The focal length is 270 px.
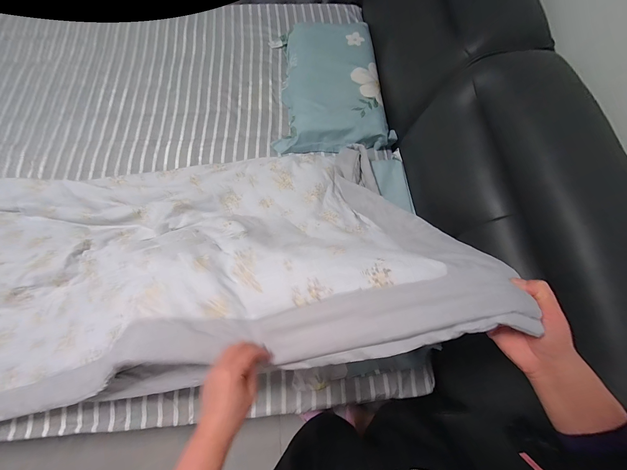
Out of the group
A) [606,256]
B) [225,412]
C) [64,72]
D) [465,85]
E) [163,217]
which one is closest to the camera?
[225,412]

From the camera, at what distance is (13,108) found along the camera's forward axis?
1.071 m

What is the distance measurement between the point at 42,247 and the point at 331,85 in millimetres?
1143

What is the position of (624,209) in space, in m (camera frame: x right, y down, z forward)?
(0.630, -0.052, 0.552)

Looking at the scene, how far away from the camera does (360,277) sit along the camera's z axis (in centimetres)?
38.4

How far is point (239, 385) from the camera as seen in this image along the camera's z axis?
365 millimetres

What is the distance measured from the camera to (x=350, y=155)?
3.084 ft

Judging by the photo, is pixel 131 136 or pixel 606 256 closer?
pixel 606 256

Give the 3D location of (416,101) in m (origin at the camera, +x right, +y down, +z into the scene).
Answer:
(0.384, -0.497, 1.014)

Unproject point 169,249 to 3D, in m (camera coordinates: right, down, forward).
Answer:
(-0.307, 0.030, 0.578)

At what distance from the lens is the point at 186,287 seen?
49.1 cm

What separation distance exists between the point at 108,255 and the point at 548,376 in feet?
3.191

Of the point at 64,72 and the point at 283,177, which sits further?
the point at 64,72

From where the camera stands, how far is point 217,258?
1.759 feet

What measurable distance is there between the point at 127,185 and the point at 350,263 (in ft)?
3.063

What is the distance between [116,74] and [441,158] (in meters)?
1.352

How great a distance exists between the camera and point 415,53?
1.076 metres

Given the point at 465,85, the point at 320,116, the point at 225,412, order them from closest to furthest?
1. the point at 225,412
2. the point at 465,85
3. the point at 320,116

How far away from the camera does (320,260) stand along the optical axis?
1.422 ft

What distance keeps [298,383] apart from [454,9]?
1373 mm

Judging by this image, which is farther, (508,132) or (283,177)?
(283,177)

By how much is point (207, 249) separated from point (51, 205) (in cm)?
73.6

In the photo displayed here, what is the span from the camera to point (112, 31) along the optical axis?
1.257 m
